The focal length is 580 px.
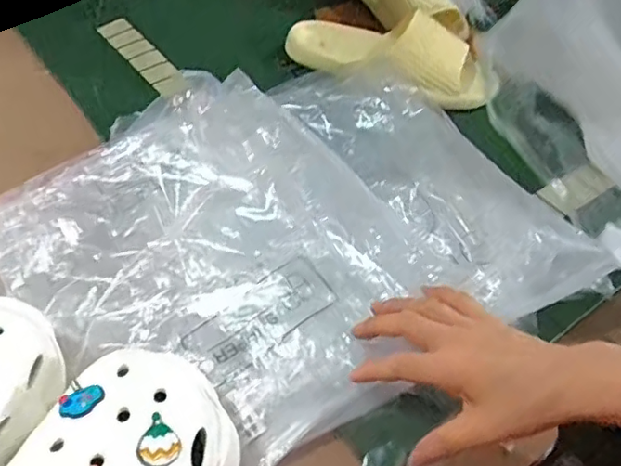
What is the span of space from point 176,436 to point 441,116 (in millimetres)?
415

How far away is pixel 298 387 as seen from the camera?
0.425 metres

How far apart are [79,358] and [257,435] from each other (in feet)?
0.483

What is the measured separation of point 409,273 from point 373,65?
12.96 inches

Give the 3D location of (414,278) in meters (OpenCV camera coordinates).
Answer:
(0.083, 0.036, 0.460)

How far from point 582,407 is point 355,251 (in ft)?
0.658

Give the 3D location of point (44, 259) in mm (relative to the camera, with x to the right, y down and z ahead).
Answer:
(-224, 22, 491)

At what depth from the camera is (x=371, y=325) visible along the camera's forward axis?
0.412m

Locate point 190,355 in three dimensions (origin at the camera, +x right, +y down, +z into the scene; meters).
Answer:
(-0.092, 0.093, 0.445)

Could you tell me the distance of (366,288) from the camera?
460 mm

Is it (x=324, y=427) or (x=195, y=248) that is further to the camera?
(x=195, y=248)

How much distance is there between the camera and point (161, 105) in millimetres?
548

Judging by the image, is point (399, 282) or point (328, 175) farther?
point (328, 175)

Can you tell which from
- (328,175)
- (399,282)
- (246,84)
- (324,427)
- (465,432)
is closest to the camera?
(465,432)

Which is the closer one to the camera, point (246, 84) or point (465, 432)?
point (465, 432)

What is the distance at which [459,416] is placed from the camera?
37.0cm

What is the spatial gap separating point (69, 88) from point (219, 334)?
1.308ft

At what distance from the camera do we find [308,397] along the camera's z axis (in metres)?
0.420

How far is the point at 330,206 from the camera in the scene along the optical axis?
501 millimetres

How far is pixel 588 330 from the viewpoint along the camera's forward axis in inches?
20.02

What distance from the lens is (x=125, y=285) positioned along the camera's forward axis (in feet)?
1.576

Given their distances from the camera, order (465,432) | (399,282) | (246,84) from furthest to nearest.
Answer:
(246,84), (399,282), (465,432)

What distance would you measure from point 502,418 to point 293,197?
24.9cm
